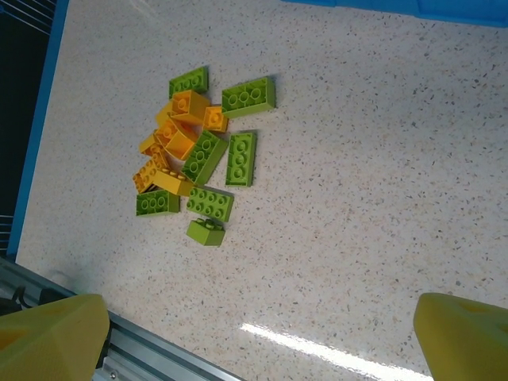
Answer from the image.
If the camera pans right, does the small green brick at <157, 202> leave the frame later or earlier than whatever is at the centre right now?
Earlier.
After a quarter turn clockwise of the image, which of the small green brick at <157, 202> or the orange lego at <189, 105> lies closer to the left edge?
The small green brick.
